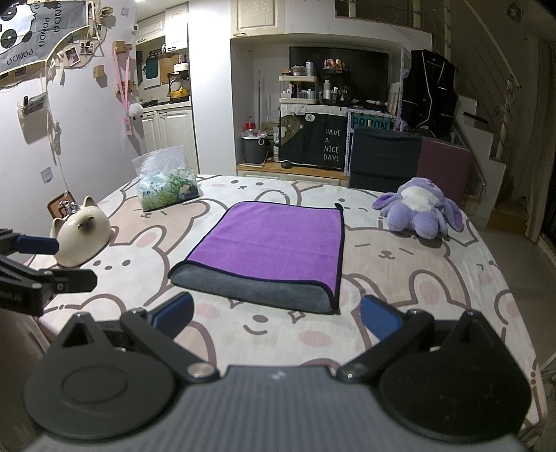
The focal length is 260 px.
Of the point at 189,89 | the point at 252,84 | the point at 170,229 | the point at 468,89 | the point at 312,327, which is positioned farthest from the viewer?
the point at 252,84

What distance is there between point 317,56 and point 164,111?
163.6 centimetres

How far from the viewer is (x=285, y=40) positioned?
73.00 inches

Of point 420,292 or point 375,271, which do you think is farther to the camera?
point 375,271

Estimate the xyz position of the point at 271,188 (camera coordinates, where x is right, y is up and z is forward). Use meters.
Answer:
(-0.020, 0.142, 0.775)

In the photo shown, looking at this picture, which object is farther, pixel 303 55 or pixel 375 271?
pixel 303 55

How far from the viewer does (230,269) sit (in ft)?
1.546

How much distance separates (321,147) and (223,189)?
1669 millimetres

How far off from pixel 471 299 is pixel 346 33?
202.7cm

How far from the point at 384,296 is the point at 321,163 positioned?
2.042m

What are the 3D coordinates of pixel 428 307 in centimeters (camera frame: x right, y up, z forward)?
(26.1, -12.4, 38.2)

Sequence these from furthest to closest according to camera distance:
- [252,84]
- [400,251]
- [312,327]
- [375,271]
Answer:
[252,84]
[400,251]
[375,271]
[312,327]

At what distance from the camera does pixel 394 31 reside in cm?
136.3

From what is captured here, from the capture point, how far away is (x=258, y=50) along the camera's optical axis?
6.959ft

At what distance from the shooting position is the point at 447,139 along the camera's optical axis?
1.721 metres

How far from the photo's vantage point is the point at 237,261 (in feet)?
1.605

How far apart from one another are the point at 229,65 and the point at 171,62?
3.447ft

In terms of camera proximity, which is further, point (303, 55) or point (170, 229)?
point (303, 55)

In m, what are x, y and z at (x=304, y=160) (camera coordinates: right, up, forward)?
(0.245, 0.703, 2.322)

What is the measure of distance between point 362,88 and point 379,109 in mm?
271

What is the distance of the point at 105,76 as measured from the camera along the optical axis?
2.803 feet

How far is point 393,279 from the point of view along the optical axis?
44.7 cm

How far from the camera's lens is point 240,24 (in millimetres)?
1620
